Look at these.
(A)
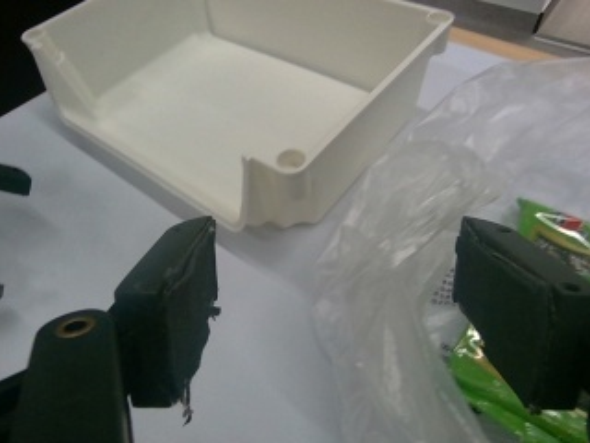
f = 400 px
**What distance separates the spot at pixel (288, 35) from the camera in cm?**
38.9 cm

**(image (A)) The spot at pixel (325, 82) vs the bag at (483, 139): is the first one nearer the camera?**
no

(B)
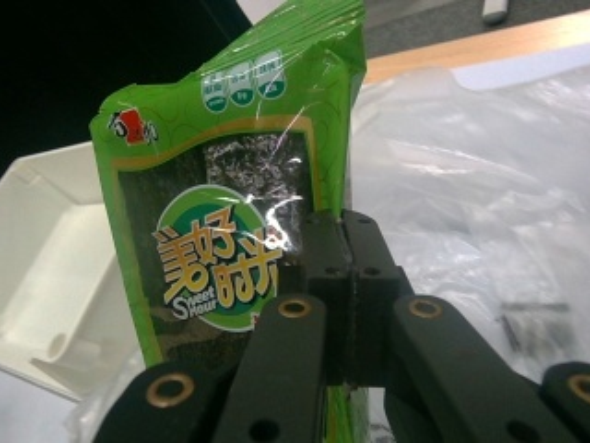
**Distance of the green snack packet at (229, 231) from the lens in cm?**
12.4 cm

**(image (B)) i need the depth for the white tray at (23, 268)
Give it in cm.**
47.3 cm

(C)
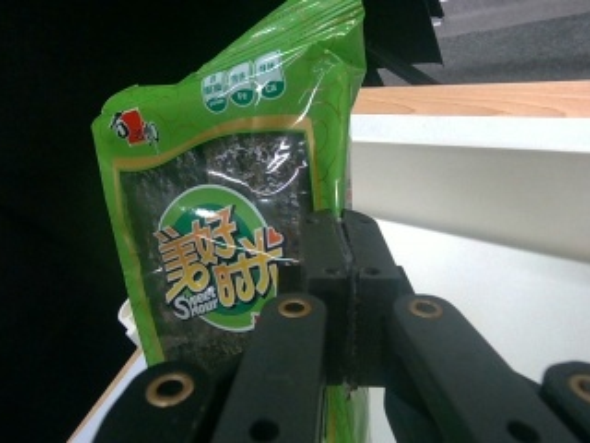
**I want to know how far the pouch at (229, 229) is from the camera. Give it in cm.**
12.6 cm

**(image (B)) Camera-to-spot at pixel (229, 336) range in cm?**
12.5 cm

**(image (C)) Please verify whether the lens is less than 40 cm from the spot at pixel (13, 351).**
no

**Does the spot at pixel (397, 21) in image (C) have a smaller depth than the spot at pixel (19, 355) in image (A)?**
no

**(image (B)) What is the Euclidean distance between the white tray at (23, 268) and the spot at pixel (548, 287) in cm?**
52.5 cm

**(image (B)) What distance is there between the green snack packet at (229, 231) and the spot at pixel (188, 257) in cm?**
1.6 cm

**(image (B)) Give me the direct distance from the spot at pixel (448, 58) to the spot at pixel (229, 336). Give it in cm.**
32.9 cm

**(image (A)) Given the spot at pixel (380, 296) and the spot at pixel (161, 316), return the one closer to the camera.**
the spot at pixel (161, 316)

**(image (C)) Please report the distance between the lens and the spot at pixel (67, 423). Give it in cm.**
102.9 cm

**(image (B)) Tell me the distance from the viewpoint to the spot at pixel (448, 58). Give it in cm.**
35.1 cm

